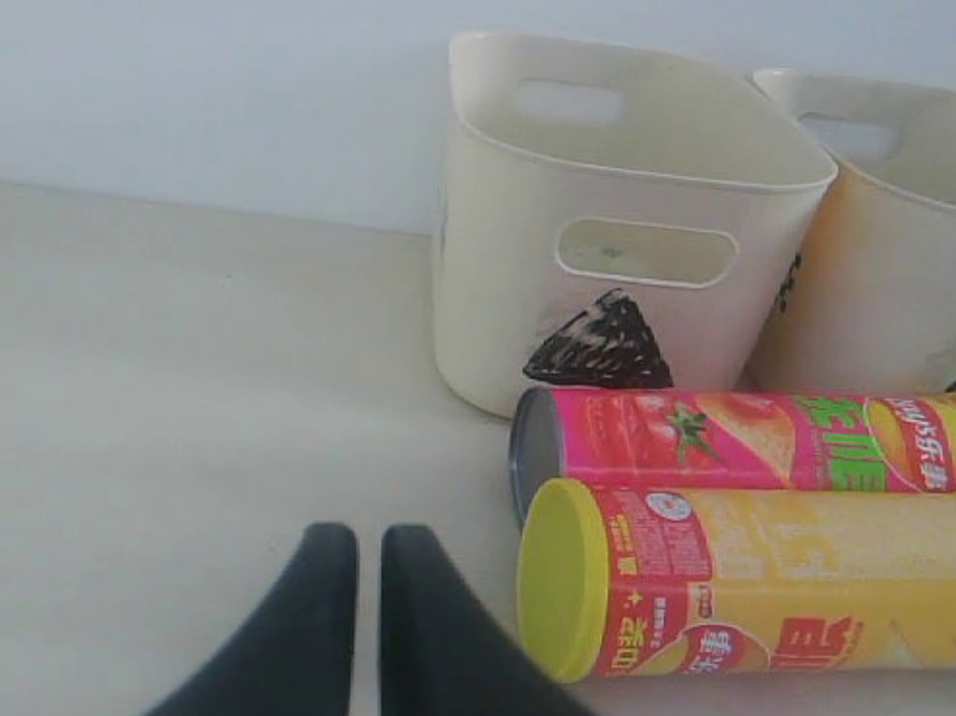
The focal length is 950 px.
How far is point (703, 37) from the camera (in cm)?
60.2
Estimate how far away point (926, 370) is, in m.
0.450
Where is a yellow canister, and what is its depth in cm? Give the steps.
Location: (639, 579)
Opposite edges: (761, 492), (761, 670)
Span in pixels = 670 - 492 = 178 px
Physical span ≈ 6.0 cm
Distance = focal length × physical span / span in pixels = 950 × 6.0 / 178 = 32.0 cm
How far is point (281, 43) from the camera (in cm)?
60.2
